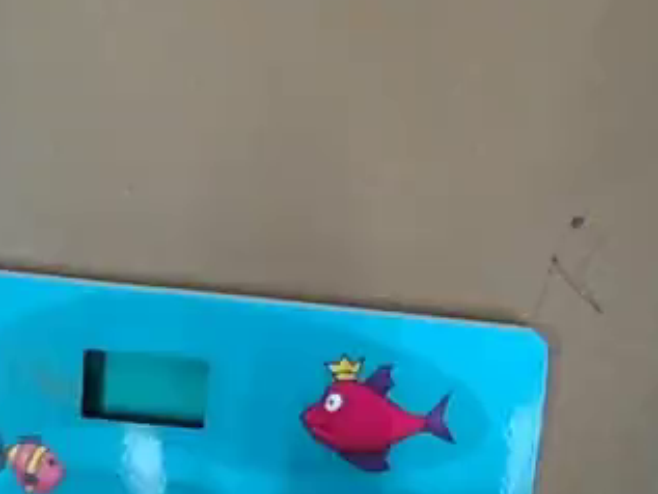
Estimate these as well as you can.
does the printed pink fish at column 372, row 412 exceed 8.2 centimetres in distance from the camera
Answer: Yes.
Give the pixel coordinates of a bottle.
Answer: I'd need a view that shows the bottle, and this one doesn't.
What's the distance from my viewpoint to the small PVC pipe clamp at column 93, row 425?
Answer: I can't see the small PVC pipe clamp here.
